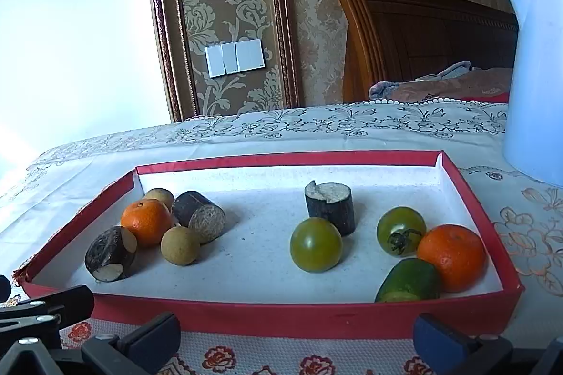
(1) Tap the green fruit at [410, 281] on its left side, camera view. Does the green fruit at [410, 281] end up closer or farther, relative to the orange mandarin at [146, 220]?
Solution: farther
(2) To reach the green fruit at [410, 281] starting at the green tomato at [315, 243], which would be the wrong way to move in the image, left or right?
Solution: left
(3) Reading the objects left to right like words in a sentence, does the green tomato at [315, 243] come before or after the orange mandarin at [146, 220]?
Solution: after
